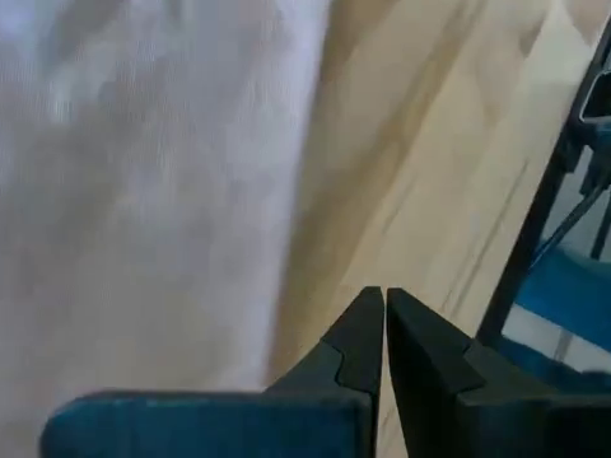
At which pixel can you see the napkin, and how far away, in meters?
(99,191), 0.146 meters

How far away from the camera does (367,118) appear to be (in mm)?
190

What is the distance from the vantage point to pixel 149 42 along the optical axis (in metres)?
0.150

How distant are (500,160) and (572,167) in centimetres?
5.8

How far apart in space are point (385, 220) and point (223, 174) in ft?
0.262

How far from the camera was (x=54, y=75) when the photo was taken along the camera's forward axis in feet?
0.455

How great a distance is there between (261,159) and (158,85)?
0.148 ft

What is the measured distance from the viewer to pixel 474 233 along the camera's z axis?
0.225 m

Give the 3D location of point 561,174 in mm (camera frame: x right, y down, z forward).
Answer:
(165, -35, 250)

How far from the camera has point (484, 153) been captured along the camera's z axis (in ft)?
0.740

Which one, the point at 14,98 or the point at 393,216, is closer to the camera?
the point at 14,98

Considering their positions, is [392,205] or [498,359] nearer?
[498,359]

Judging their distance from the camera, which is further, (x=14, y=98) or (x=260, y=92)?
(x=260, y=92)

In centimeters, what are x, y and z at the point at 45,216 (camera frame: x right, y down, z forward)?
(-8.3, -0.4, 13.9)

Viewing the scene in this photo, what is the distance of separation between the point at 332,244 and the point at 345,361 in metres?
0.123

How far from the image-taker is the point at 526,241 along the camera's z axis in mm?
242

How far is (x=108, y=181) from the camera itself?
0.484 ft

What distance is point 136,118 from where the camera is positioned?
150 millimetres
